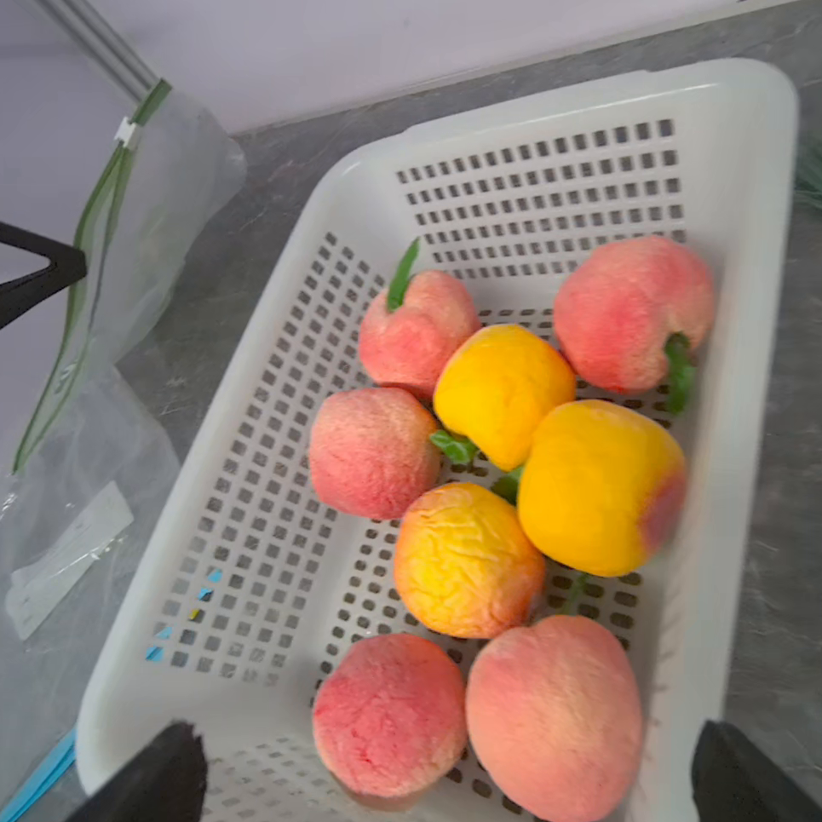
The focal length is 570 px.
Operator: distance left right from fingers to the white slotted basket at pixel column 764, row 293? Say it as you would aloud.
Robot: eleven centimetres right
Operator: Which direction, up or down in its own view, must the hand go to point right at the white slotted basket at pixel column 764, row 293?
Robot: up
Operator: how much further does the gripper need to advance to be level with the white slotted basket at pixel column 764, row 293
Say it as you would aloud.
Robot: thirteen centimetres
